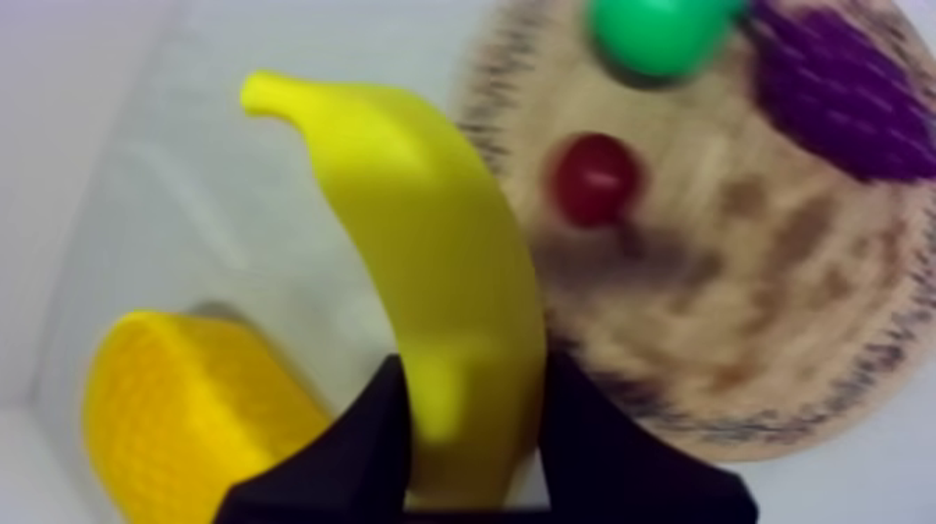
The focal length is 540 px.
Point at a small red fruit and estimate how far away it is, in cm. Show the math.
Position in the image: (599, 170)
Edge pixels: (560, 156), (630, 208)
Apparent size = √((630 - 560)² + (208 - 156)²) = 87 px
Actual size ≈ 4.7 cm
Distance = focal length × actual size / apparent size = 540 × 4.7 / 87 = 29.2 cm
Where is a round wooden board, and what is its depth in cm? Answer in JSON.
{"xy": [745, 326], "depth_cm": 29.3}
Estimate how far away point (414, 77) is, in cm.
35.2
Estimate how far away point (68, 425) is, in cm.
53.1
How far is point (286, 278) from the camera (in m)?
0.399
